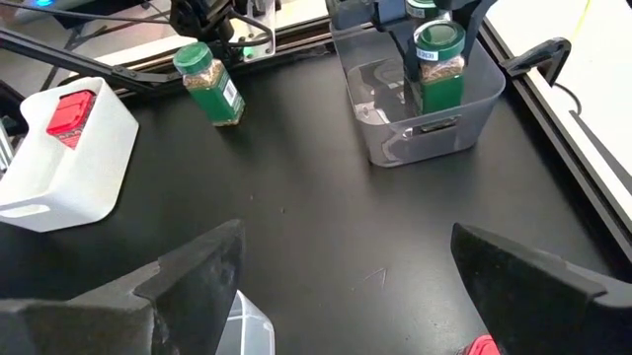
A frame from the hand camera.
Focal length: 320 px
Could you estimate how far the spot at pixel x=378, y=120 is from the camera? About 396 millimetres.
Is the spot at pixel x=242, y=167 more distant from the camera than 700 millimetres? No.
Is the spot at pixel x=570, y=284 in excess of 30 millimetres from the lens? Yes.
